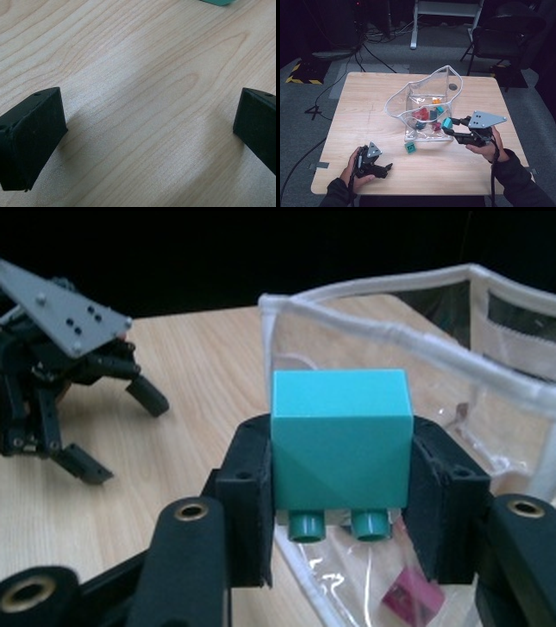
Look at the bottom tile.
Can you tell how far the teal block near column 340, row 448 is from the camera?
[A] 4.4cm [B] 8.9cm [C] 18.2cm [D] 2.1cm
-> [B] 8.9cm
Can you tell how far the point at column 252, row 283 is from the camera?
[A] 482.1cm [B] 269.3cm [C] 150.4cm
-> [C] 150.4cm
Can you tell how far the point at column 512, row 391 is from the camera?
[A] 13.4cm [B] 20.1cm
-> [A] 13.4cm
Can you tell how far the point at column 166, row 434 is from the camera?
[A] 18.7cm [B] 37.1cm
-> [B] 37.1cm
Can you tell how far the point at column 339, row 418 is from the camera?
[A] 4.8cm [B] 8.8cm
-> [B] 8.8cm
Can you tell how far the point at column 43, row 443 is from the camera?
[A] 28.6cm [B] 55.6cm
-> [A] 28.6cm
